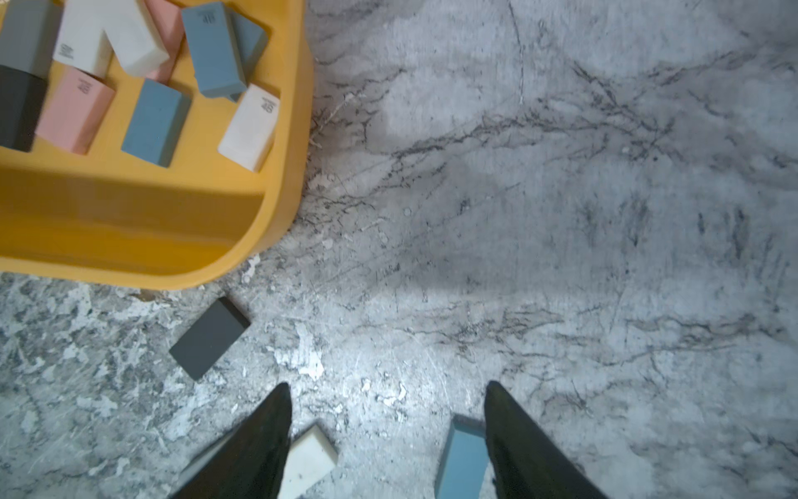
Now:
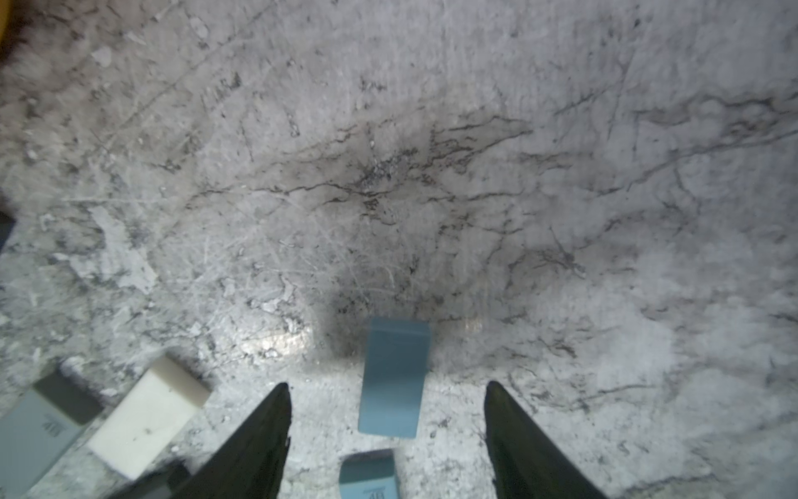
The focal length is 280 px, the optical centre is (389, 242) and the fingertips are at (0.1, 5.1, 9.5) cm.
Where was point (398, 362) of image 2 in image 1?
[469, 457]
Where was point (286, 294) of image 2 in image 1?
[400, 395]
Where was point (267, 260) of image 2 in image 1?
[393, 372]
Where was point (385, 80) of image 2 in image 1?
[481, 279]
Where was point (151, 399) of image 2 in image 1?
[307, 454]
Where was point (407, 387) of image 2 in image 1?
[470, 475]
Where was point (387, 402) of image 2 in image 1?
[455, 484]
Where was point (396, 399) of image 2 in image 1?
[461, 483]
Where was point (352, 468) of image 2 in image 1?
out of view
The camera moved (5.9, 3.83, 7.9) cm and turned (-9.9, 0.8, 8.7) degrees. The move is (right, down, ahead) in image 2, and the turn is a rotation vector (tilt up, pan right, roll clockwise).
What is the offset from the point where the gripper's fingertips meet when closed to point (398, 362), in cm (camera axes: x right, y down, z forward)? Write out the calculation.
In image 1: (469, 457)
Lens distortion: small
Corrected for the turn = (469, 457) rotated by (9.9, -0.8, -8.7) degrees = (482, 376)
Shift in x = 482 - 398 = 84 px
Pixels from centre = 482 - 389 = 93 px
Depth = (focal length * move right - pixels from centre * move ahead) / shift = (280 * 5.9 - 93 * 7.9) / 84 = (1652 - 734.7) / 84 = 917.3 / 84 = 10.9 cm
Right of the camera ~ 0.4 cm
Down from the camera ~ 4.4 cm
From the fingertips = (right, down, depth) - fingertips = (0.4, 4.4, 10.9) - (0.1, 5.1, 9.5) = (0.3, -0.7, 1.4) cm
If I closed now, would that point be between the fingertips? no
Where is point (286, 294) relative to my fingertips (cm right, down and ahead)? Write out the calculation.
In image 1: (400, 395)
Lens distortion: small
Corrected for the turn = (400, 395) rotated by (9.9, -0.8, -8.7) degrees = (413, 334)
Shift in x = 413 - 286 = 127 px
Pixels from centre = 413 - 389 = 24 px
Depth = (focal length * move right - pixels from centre * move ahead) / shift = (280 * 5.9 - 24 * 7.9) / 127 = (1652 - 189.6) / 127 = 1462.4 / 127 = 11.5 cm
Right of the camera = (x - centre x) * depth / focal length = (286 - 389) * 11.5 / 280 = -4.2 cm
Down from the camera = (y - centre y) * depth / focal length = (294 - 242) * 11.5 / 280 = 2.1 cm
From the fingertips = (right, down, depth) - fingertips = (-4.2, 2.1, 11.5) - (0.1, 5.1, 9.5) = (-4.3, -3.0, 2.0) cm
If I closed now, would that point be between the fingertips? no
